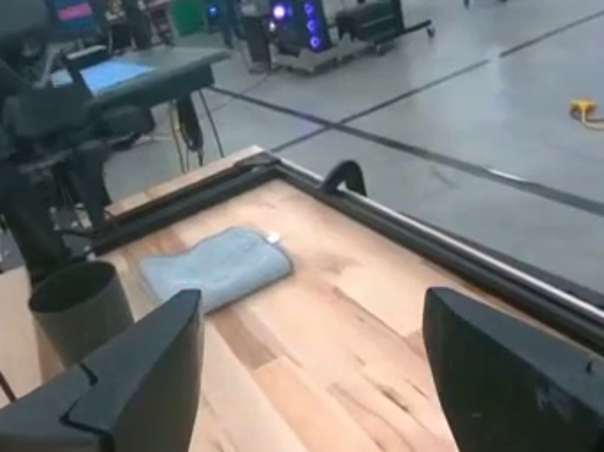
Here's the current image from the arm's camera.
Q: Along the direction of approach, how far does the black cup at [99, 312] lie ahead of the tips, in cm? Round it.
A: 30 cm
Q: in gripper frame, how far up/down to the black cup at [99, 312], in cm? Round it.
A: 18 cm down
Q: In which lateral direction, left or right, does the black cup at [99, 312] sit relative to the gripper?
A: left
